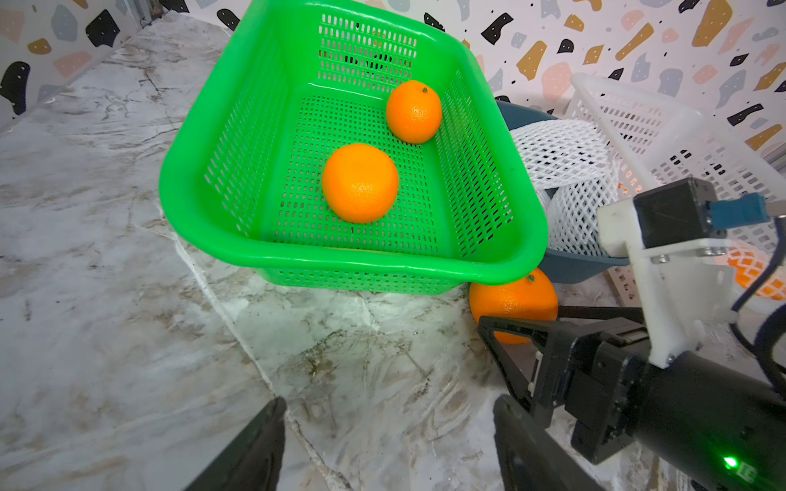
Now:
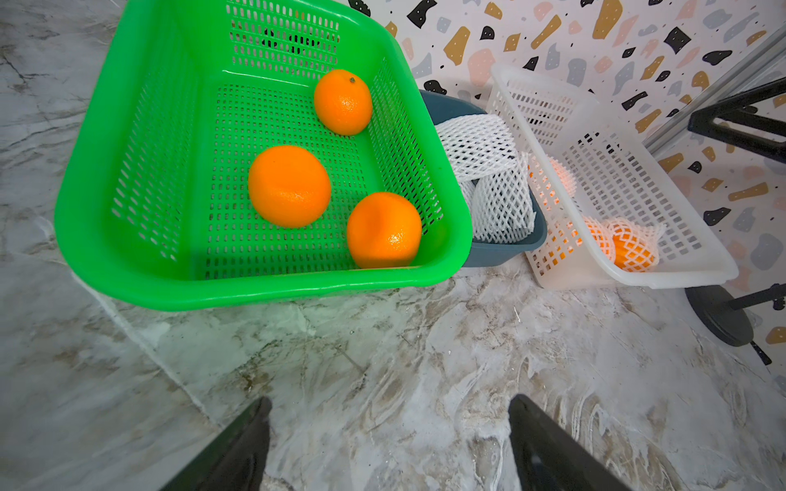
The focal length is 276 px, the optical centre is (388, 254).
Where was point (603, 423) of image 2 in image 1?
hidden
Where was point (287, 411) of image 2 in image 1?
[348, 402]
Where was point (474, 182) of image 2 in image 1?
[552, 191]
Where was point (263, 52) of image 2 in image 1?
[346, 67]
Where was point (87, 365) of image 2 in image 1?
[179, 328]
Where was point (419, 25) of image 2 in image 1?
[493, 41]
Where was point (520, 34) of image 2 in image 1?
[603, 46]
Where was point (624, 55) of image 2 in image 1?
[733, 63]
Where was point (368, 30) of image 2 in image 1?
[444, 45]
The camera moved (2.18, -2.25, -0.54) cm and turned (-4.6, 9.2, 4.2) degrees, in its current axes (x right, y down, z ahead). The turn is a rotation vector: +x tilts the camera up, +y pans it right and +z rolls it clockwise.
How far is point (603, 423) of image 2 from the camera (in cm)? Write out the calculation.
In image 1: hidden, so can't triangulate
Depth by eye ≈ 29.8 cm
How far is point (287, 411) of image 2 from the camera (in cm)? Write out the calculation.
In image 1: (348, 402)
Lens distortion: small, but non-square pixels can throw off triangulation
Depth by eye ≈ 21.3 cm
